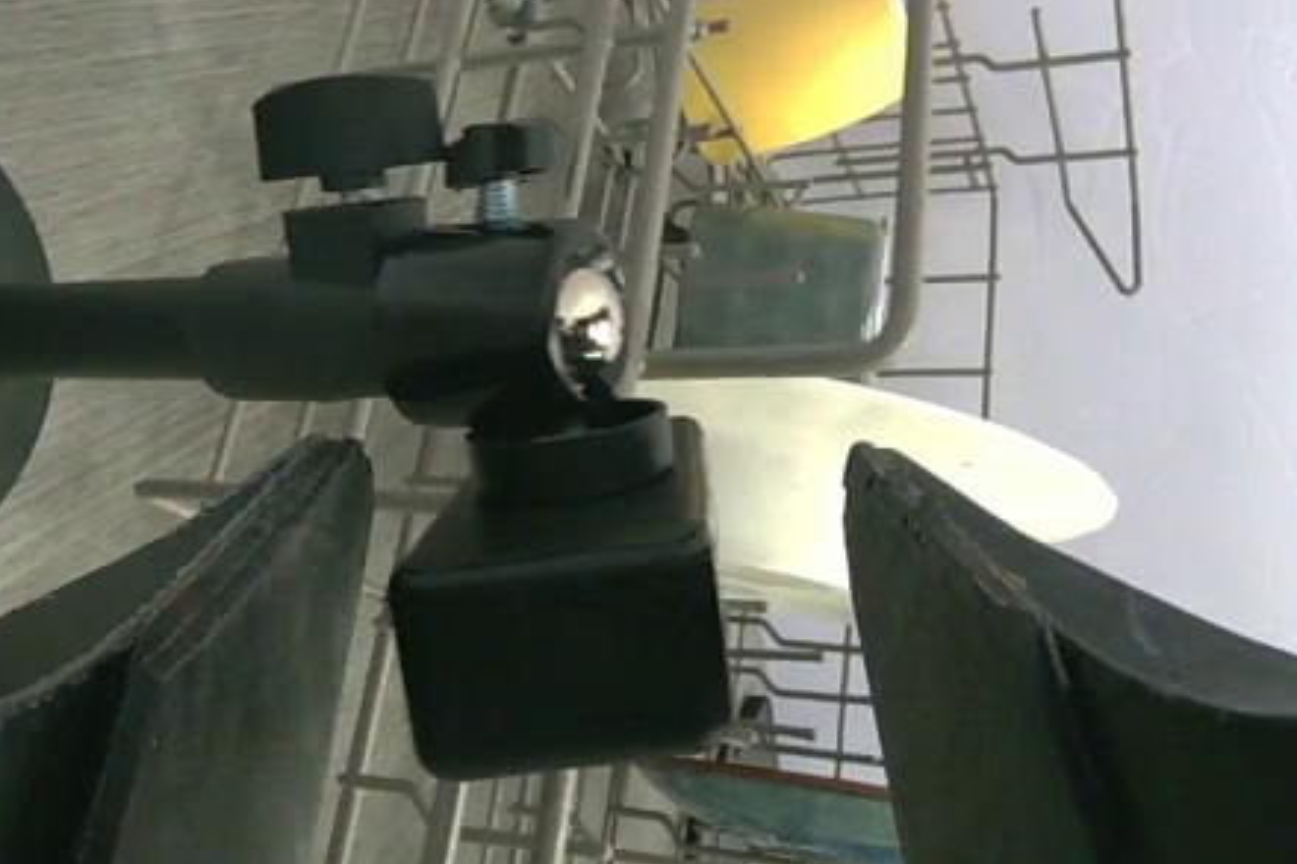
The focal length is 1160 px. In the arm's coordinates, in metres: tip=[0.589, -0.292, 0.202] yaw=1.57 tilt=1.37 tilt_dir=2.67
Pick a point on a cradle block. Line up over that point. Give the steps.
Cradle block: pixel (558, 603)
Where the gripper would land: (601, 454)
Error right in the image ≈ -0.022 m
Error up in the image ≈ -0.018 m
Image right, in the arm's axes = (cos(yaw), sin(yaw)) = (cos(1.57), sin(1.57)) = (0.001, 1.000)
Image up, in the arm's axes = (-sin(yaw), cos(yaw)) = (-1.000, 0.001)
Move = error right · image right + error up · image up = -0.022 · (0.001, 1.000) + (-0.018) · (-1.000, 0.001) = (0.018, -0.022) m
Goal = tip + move = (0.589, -0.292) + (0.018, -0.022) = (0.607, -0.314) m
Length of the move = √(0.018² + (-0.022)²) = 0.028 m
Already lined up (within 0.02 m)? 0.028 ≥ 0.02, so no
